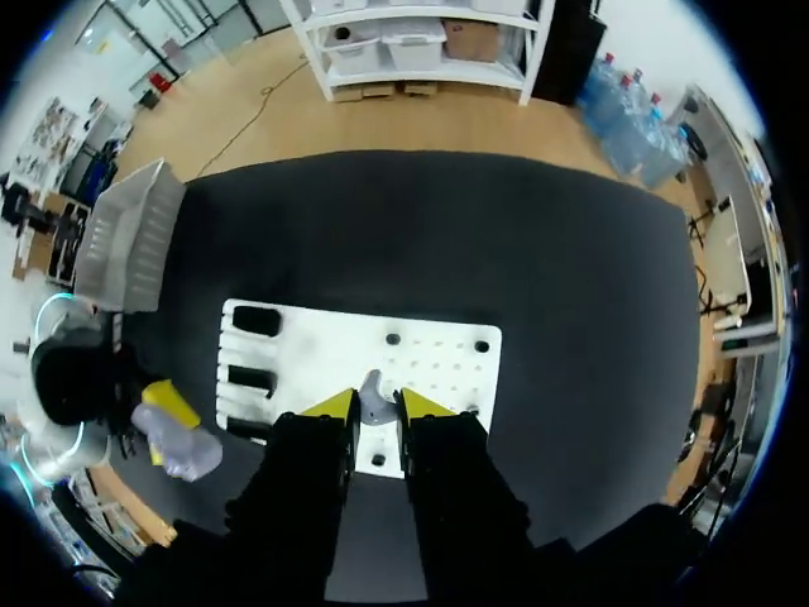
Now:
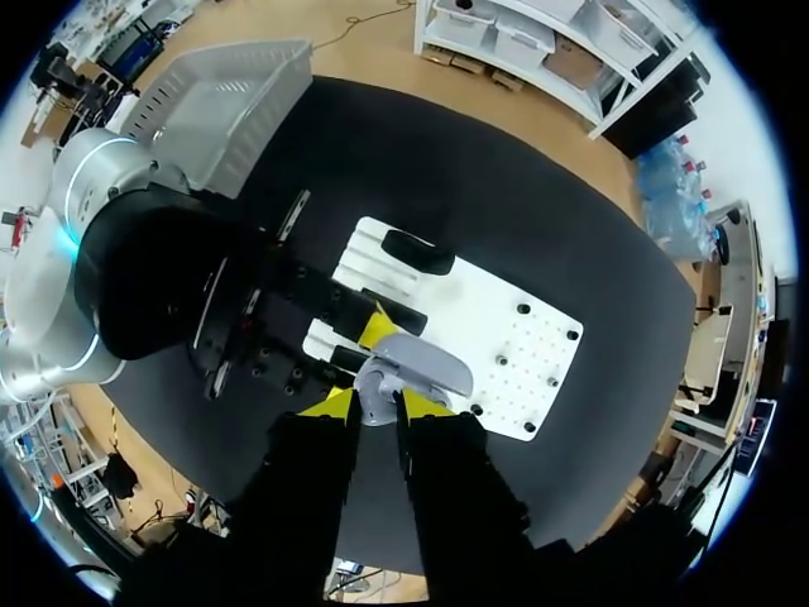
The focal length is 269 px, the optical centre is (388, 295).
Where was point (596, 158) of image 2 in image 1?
[537, 123]
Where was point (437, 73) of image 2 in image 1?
[353, 112]
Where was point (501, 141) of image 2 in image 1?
[337, 164]
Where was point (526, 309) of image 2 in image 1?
[395, 338]
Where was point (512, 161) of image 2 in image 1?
[352, 178]
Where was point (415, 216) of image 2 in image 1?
[267, 283]
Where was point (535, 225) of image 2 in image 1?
[391, 235]
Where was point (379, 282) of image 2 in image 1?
[251, 355]
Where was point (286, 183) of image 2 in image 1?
[180, 288]
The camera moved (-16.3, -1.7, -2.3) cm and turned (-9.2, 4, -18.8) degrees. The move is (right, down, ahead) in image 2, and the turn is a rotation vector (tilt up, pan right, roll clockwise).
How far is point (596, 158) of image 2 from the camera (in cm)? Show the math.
In image 1: (537, 123)
Lens distortion: too large to triangulate
Depth ~ 103.3 cm
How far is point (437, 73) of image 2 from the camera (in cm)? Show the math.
In image 1: (353, 112)
Lens distortion: too large to triangulate
Depth ~ 106.9 cm
